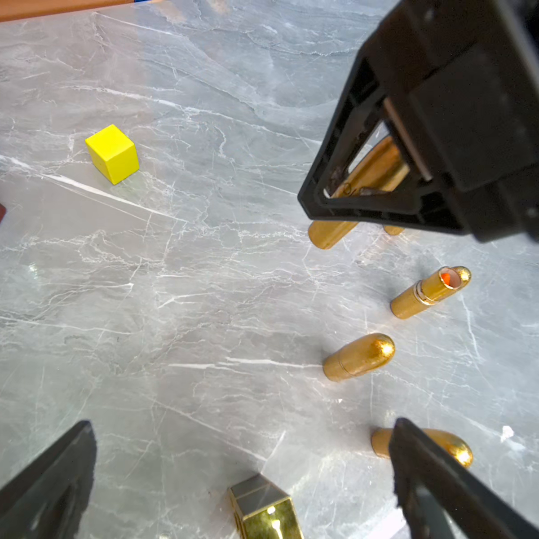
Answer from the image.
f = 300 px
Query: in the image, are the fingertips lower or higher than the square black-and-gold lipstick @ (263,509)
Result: higher
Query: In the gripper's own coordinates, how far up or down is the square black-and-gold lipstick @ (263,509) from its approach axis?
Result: 0.067 meters down
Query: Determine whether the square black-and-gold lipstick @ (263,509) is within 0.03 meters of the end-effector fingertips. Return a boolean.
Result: false
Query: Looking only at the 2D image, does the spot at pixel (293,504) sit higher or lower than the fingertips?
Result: lower
